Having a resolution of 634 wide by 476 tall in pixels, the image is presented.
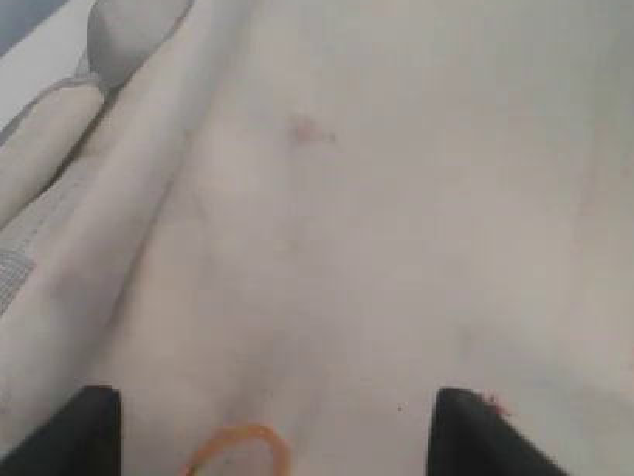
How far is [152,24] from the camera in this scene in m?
0.351

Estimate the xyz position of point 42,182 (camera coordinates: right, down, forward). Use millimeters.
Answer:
(-114, -23, 311)

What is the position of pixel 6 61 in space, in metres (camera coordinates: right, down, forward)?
(-0.158, -0.090, 0.381)

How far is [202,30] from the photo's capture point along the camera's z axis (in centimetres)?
21.8

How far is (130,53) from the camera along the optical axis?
352 millimetres

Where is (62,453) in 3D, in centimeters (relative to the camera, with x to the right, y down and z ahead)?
(-3.0, 2.6, 8.9)

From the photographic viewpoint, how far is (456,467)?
0.348 feet

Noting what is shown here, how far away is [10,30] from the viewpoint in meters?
0.424

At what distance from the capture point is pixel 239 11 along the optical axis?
236mm

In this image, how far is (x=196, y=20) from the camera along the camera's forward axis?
218 millimetres

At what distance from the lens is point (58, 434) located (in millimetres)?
94

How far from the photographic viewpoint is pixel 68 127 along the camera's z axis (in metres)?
0.321
